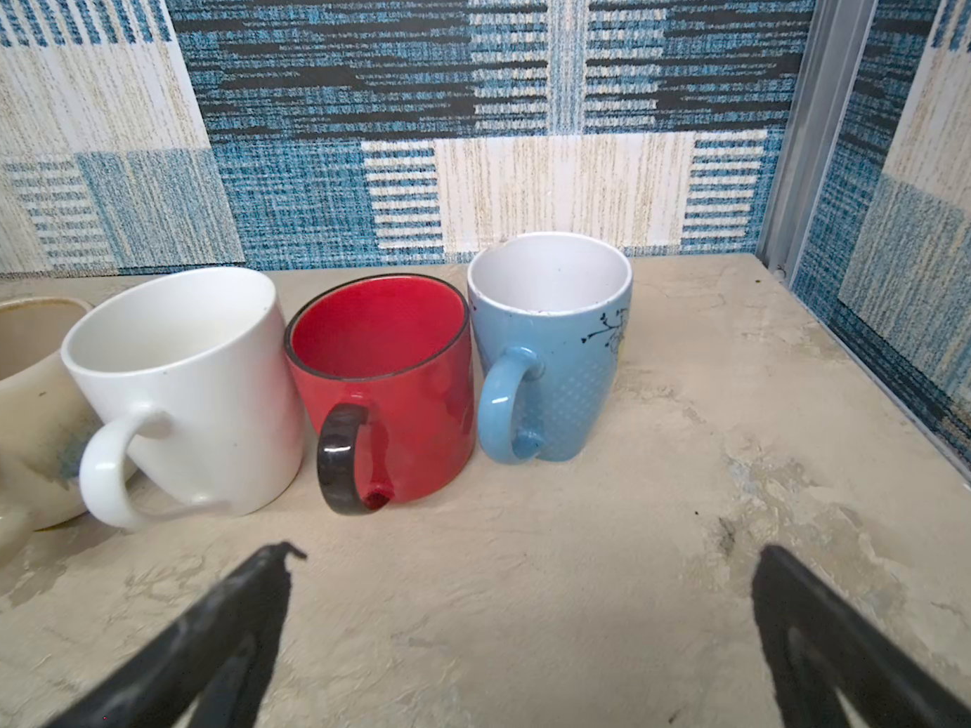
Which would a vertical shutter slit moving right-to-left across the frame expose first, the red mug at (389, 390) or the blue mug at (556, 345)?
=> The blue mug.
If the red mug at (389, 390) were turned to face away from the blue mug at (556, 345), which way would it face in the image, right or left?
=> Left.
